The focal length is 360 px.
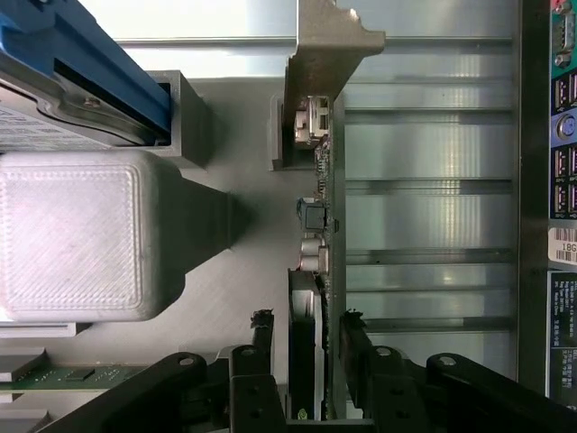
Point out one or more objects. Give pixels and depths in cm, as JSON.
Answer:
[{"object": "metal bracket", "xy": [330, 54], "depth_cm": 7.9}]

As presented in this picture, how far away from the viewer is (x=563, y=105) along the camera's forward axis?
6.81 inches

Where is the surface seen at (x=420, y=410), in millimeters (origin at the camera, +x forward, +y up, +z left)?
(76, -41, -29)

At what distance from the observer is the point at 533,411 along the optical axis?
0.077m

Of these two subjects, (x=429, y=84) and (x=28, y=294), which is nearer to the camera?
(x=28, y=294)

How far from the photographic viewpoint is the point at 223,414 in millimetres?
98

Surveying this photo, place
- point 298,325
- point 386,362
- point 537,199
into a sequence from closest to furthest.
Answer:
point 386,362
point 298,325
point 537,199

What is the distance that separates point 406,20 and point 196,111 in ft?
0.418

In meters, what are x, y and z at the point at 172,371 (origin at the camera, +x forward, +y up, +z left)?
(0.093, -0.040, 0.030)

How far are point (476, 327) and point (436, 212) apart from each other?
0.232 feet

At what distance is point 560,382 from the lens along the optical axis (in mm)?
187

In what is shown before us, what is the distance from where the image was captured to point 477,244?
0.201 metres

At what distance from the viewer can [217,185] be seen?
196mm

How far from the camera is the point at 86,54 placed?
3.56 inches

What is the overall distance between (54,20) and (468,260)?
0.209 meters

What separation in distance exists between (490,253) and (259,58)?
0.172 meters

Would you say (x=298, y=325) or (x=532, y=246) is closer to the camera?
(x=298, y=325)

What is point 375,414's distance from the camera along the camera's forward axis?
3.01 inches
